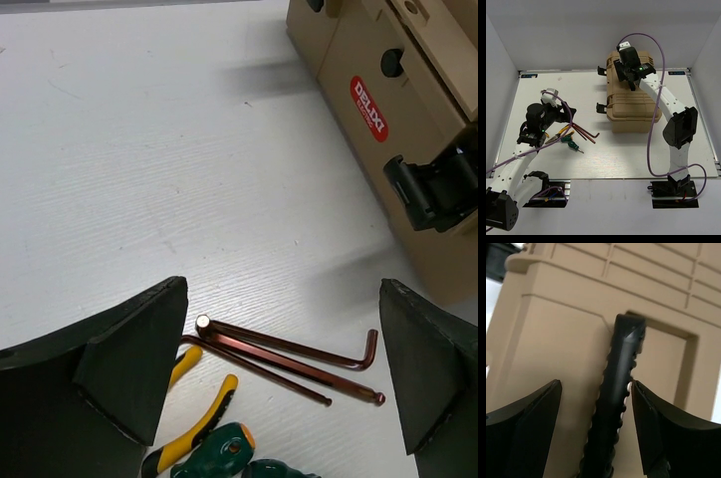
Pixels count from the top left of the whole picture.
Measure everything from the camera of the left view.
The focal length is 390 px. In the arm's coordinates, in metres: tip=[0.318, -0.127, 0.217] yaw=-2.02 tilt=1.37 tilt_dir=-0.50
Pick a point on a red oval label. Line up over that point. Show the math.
Red oval label: pixel (370, 109)
Spot straight below the gripper: (224, 371)
Gap right in the image ≈ 0.113 m
Gap up in the image ≈ 0.242 m
Image right, in the arm's axes = (cos(yaw), sin(yaw)) = (cos(-2.02), sin(-2.02)) = (-0.434, -0.901)
Image up, in the arm's axes = (-sin(yaw), cos(yaw)) = (0.901, -0.434)
Move = gap right × image right + gap up × image up = 0.113 × (-0.434, -0.901) + 0.242 × (0.901, -0.434) = (0.169, -0.207) m
Goal = tip + move = (0.318, -0.127) + (0.169, -0.207) = (0.487, -0.334) m
Length of the move = √(0.169² + (-0.207)²) = 0.267 m
Lined up to begin with (within 0.02 m)? 0.267 ≥ 0.02, so no
